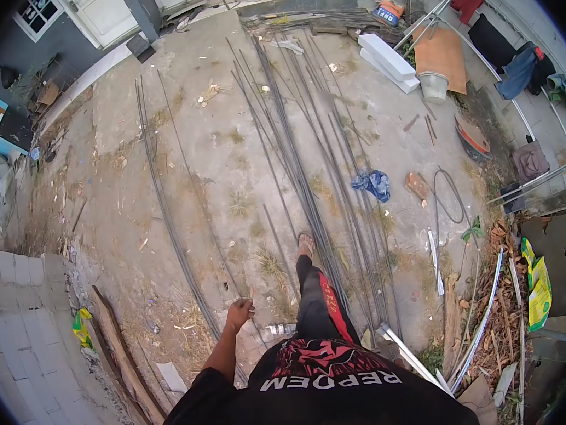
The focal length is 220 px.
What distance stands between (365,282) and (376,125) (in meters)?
1.105

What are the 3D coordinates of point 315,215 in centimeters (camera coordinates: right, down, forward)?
(20.0, 1.9, 135.7)

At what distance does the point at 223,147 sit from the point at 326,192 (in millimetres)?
764

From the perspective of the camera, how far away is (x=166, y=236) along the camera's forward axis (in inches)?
54.92

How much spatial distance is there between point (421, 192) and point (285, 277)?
3.531ft

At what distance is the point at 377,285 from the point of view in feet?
4.103

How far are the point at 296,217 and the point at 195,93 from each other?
131.1 cm

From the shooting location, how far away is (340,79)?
1.440m

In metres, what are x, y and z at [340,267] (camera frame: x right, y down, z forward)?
(0.356, 0.341, 1.289)

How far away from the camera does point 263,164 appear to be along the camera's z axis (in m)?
1.399

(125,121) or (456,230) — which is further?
(125,121)

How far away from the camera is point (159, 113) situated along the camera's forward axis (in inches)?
59.40

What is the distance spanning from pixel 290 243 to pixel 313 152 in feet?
2.022

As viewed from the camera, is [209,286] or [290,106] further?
[290,106]

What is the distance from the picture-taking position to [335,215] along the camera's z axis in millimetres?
1363

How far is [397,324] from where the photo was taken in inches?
47.28

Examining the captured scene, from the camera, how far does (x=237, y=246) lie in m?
1.343

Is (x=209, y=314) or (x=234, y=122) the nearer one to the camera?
(x=209, y=314)

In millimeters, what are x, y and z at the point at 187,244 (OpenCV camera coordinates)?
(-646, 213, 1370)

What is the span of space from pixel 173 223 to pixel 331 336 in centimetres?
128.1

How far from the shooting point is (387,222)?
1.317 meters
